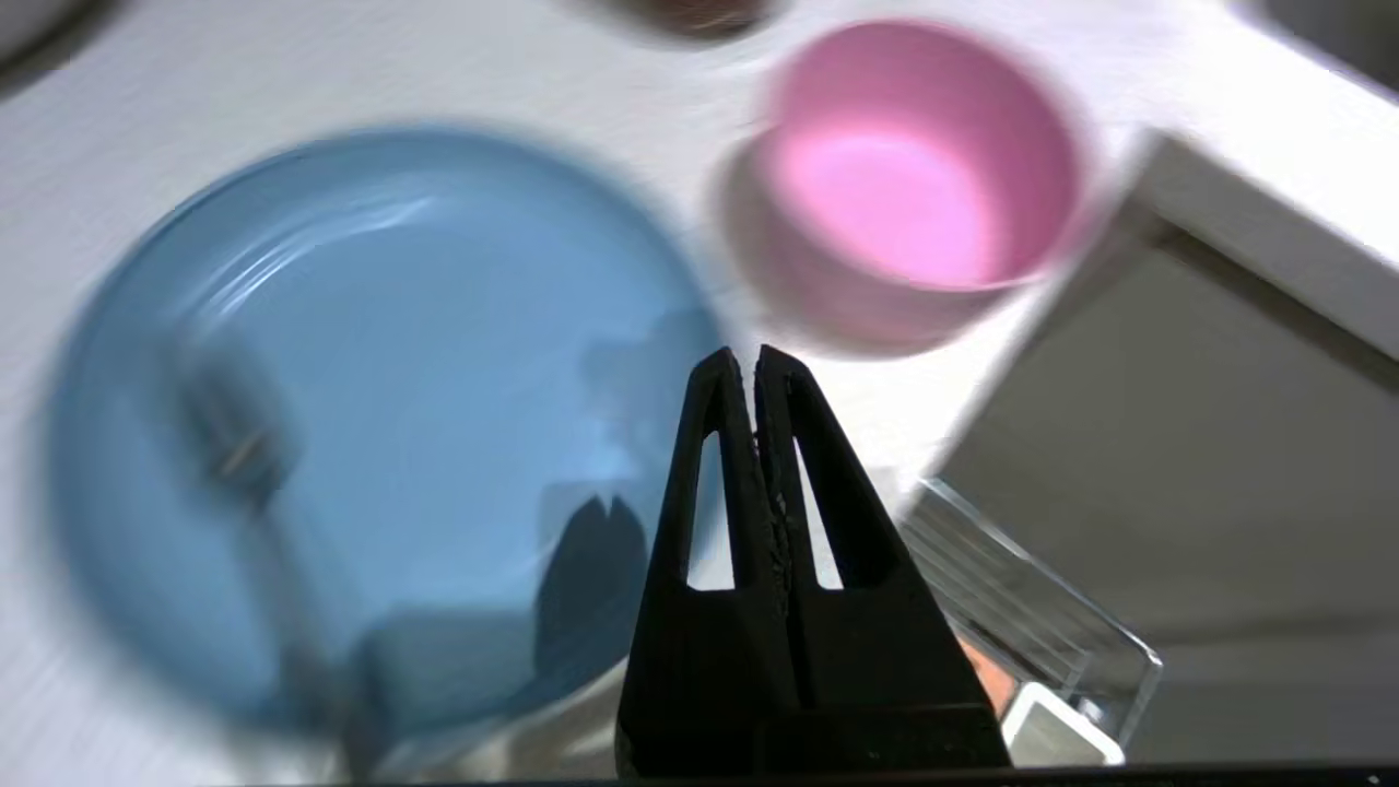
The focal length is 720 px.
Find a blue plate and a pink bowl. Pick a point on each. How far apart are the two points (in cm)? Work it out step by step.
Blue plate: pixel (454, 296), depth ≈ 25.1 cm
Pink bowl: pixel (920, 162), depth ≈ 28.8 cm
Offset in the image plane ≈ 18.6 cm
Depth offset = 28.8 − 25.1 = 3.7 cm
Total distance = √(offset in the image plane² + depth offset²) = √(18.6² + 3.7²) = 19.0 cm
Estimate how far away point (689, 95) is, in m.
0.302
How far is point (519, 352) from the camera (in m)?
0.245
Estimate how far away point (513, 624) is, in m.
0.213
